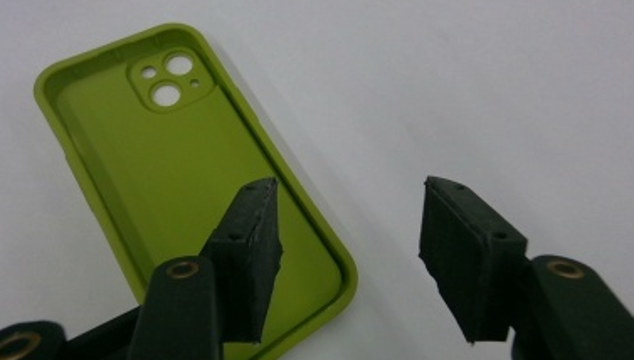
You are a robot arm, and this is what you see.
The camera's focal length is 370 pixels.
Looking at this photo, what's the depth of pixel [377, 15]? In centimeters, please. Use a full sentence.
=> Looking through the camera, pixel [377, 15] is about 21 cm away.
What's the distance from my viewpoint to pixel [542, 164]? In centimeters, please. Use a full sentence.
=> The range from the camera to pixel [542, 164] is 19 cm.
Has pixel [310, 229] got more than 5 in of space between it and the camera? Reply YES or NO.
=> YES
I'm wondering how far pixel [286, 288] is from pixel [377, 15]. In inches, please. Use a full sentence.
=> Measured point to point, pixel [377, 15] and pixel [286, 288] are 6 in apart.
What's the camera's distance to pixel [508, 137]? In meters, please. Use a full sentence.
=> The camera is separated from pixel [508, 137] by 0.19 m.
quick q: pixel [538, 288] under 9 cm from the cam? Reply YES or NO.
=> YES
